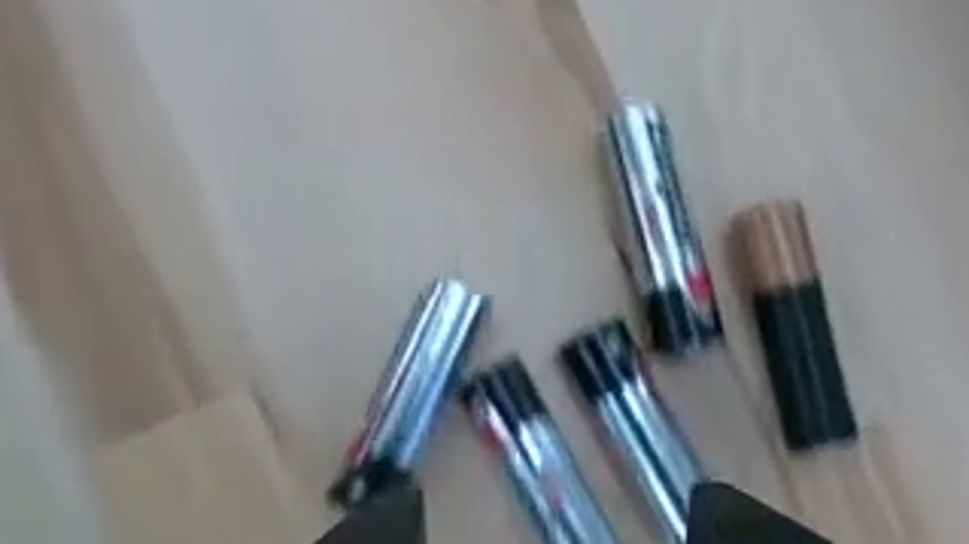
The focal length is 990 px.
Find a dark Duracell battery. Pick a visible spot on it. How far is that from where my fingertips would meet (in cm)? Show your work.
Where the fingertips would meet: at (546, 532), depth: about 10.9 cm
Dark Duracell battery: at (770, 229), depth: about 19.4 cm
Ahead = object depth - fingertip depth = 19.4 - 10.9 = 8.5 cm
Right of the fingertips: about 5.3 cm
Down from the fingertips: about -4.5 cm
Distance = sqrt(ahead^2 + right^2 + down^2) = sqrt(8.5^2 + 5.3^2 + (-4.5)^2) = 11.0 cm
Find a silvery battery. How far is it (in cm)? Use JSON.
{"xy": [520, 436], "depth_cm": 18.8}
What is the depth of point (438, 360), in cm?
18.7
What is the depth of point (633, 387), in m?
0.190
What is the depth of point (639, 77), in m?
0.205
